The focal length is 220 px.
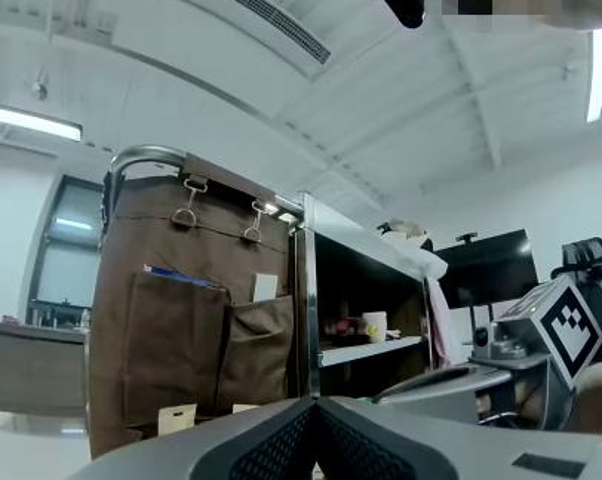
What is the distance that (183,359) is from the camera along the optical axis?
221 millimetres

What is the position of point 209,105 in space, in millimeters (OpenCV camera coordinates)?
(-884, -1330, 2047)

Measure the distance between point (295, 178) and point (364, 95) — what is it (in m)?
1.46

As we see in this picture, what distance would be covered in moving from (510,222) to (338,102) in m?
2.79

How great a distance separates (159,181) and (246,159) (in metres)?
2.76

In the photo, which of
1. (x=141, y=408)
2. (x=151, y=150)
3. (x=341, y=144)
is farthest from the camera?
(x=341, y=144)

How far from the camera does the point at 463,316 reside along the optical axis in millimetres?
2369

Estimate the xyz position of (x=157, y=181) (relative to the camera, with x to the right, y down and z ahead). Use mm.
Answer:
(-199, -88, 294)

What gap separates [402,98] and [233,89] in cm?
171.7

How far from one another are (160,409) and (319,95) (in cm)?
273.3

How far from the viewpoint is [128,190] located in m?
0.29

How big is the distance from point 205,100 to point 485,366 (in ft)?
8.44

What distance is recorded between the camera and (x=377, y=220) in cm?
406.9

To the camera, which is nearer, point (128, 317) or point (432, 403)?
point (432, 403)

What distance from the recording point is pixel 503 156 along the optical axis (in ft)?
8.39

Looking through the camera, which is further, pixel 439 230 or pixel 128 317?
pixel 439 230

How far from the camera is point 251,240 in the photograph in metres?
0.35

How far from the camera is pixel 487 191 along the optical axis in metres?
2.86

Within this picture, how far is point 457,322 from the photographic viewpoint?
2396 mm

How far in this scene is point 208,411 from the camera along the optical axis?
22.4cm

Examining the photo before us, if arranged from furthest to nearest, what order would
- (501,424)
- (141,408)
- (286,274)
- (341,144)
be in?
(341,144) > (286,274) > (141,408) > (501,424)

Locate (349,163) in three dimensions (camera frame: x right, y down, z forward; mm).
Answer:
(695, -1149, 3286)

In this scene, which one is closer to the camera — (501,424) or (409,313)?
(501,424)
